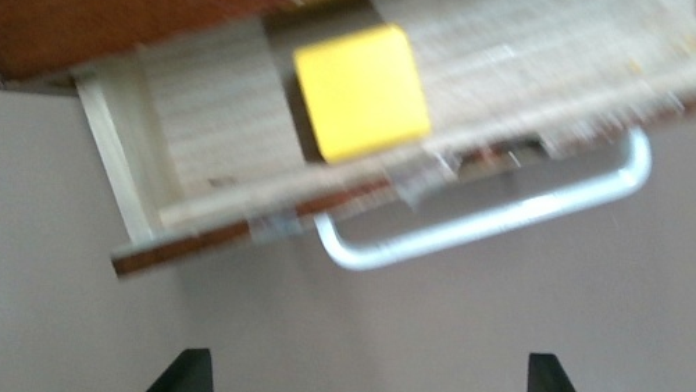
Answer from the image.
Based on the photo, which is farther from the gripper's fingertips: the handle at (489,224) or the drawer at (546,15)? the drawer
In this photo, with respect to the block at (360,95), does the drawer at (546,15) appear left or right? right
what vertical direction in the picture gets the gripper closer to the block at (360,95), down or up? up
